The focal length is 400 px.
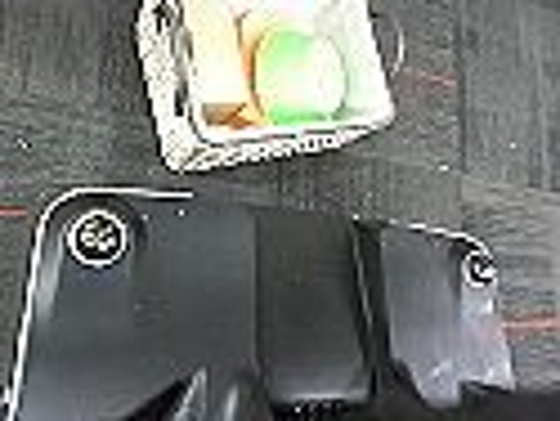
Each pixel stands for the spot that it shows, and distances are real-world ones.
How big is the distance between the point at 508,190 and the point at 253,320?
989 millimetres

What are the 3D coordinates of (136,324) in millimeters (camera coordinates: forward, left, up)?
(394, 145, -115)

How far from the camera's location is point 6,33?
0.62 metres

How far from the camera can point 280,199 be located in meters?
0.82

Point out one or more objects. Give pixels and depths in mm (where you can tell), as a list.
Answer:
- green roll (297, 73): 696 mm
- basket (262, 145)

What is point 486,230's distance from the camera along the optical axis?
1.10 meters

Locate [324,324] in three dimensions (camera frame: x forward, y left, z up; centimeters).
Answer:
(53.8, -5.9, -15.3)

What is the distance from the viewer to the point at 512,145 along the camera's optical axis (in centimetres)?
120.2

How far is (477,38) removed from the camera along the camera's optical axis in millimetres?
1192

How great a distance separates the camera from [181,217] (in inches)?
17.58

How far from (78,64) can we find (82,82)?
3.2 cm

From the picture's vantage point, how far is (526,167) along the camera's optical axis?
121.4cm

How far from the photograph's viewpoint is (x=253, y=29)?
744 mm

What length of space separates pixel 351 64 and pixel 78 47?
1.630ft

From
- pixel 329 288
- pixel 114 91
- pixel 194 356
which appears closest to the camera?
pixel 194 356

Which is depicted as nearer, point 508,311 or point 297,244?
point 297,244

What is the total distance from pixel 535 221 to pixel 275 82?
92.9 cm

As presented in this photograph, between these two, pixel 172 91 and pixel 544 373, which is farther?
pixel 544 373
